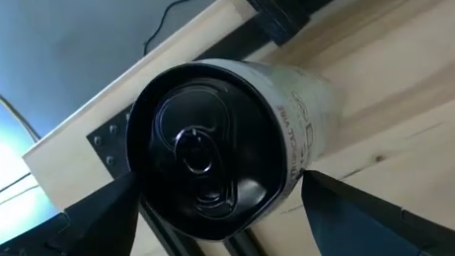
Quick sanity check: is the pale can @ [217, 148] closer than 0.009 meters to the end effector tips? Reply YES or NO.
NO.
